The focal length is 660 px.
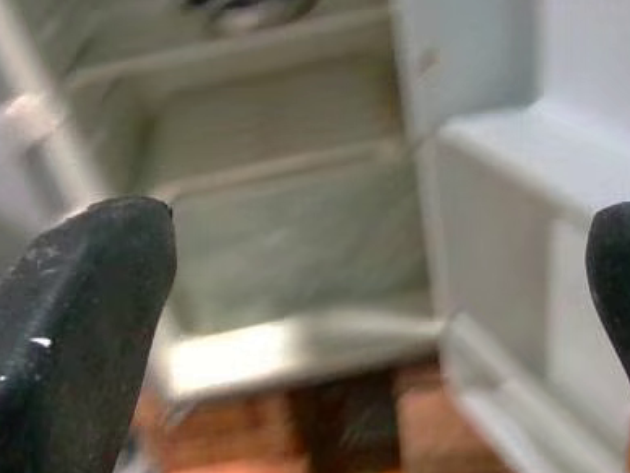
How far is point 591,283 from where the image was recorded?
103 mm

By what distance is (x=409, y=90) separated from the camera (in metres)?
0.50

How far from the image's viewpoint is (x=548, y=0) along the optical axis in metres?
0.44

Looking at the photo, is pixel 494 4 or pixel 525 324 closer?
pixel 494 4

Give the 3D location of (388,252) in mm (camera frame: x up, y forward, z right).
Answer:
(-22, 870, 98)

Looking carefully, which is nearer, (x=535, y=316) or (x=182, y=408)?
(x=535, y=316)

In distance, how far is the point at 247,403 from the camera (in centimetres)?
90.2

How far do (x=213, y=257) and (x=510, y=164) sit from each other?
1.562 ft

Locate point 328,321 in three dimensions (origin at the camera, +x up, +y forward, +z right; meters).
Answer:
(-0.114, 0.905, 0.020)

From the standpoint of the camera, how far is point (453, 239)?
0.59 metres

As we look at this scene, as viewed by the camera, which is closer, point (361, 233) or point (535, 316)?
point (535, 316)

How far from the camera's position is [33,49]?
627 mm

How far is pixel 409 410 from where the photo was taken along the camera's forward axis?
33.55 inches

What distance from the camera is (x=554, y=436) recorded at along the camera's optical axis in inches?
23.82

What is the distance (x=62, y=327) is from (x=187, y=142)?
0.79 m

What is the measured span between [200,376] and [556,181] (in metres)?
0.58

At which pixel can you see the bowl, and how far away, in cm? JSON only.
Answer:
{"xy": [252, 2], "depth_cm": 66.5}

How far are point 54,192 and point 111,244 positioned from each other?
624mm
